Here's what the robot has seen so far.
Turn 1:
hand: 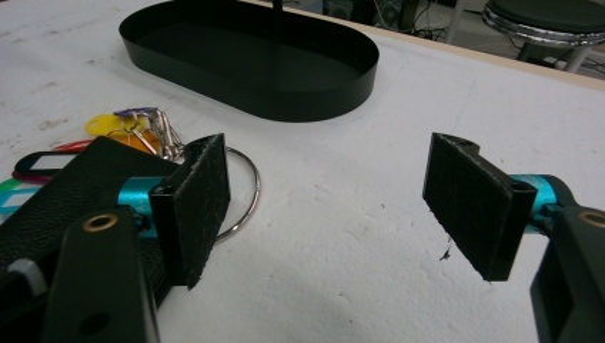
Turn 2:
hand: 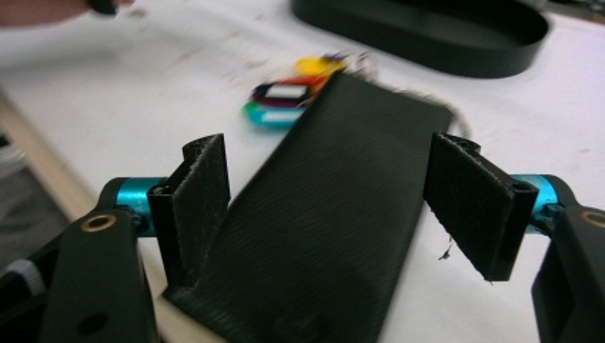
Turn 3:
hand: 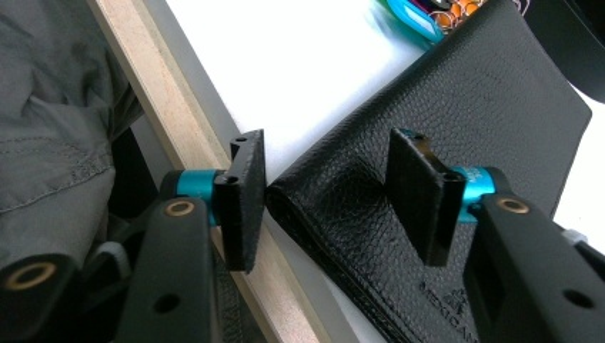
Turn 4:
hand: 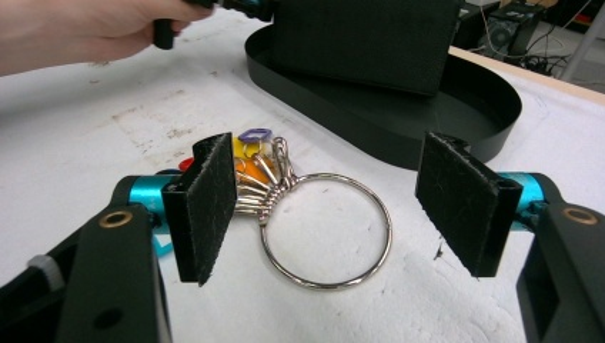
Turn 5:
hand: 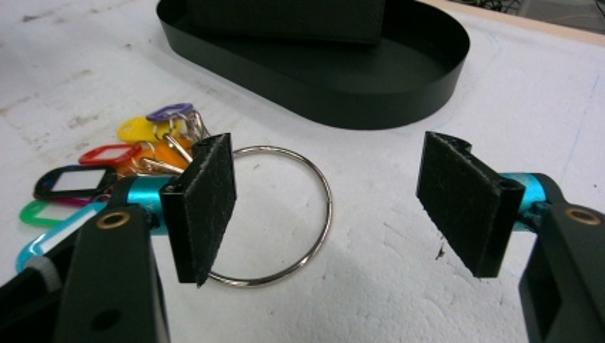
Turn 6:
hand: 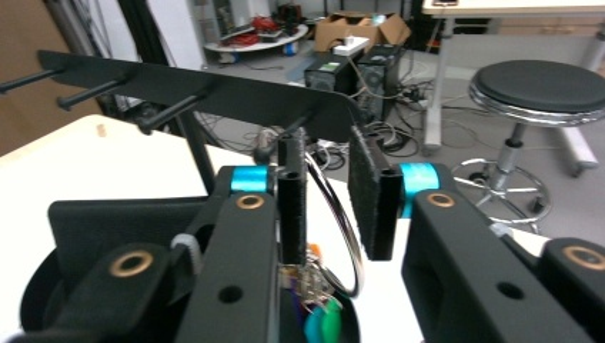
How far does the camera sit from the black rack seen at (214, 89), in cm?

about 16.6 cm

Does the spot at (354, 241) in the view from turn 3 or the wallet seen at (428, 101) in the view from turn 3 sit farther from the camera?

the wallet seen at (428, 101) in the view from turn 3

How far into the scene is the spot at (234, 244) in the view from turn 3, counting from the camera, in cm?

about 8.1 cm

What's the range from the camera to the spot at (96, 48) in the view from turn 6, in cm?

about 104.3 cm

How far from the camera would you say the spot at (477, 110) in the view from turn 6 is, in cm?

about 168.1 cm

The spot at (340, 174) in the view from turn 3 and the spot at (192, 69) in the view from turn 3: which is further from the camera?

the spot at (192, 69) in the view from turn 3

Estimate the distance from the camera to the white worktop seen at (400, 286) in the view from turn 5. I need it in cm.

about 14.0 cm

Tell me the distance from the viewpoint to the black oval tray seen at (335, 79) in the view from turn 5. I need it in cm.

about 24.8 cm

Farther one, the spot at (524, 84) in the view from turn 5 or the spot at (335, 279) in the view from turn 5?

the spot at (524, 84) in the view from turn 5

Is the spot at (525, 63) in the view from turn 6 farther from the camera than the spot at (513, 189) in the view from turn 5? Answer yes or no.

yes

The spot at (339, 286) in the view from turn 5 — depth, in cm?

about 14.1 cm

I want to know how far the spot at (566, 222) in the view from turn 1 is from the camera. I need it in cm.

about 6.7 cm

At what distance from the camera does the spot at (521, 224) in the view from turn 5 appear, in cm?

about 7.9 cm

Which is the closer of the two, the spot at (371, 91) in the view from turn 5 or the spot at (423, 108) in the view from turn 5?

the spot at (423, 108) in the view from turn 5

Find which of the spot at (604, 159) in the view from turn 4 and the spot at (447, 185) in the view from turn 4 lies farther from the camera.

the spot at (604, 159) in the view from turn 4

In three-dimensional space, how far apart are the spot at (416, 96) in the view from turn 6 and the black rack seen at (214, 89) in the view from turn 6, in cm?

about 185.6 cm

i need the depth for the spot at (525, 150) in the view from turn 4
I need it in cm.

about 25.3 cm

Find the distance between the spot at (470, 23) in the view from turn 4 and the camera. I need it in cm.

about 137.4 cm

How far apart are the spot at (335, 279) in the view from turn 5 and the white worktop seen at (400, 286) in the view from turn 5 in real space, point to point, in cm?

about 2.9 cm

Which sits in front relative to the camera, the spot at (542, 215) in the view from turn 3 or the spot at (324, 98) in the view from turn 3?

the spot at (542, 215) in the view from turn 3

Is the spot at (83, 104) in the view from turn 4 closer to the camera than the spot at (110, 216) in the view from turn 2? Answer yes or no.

no

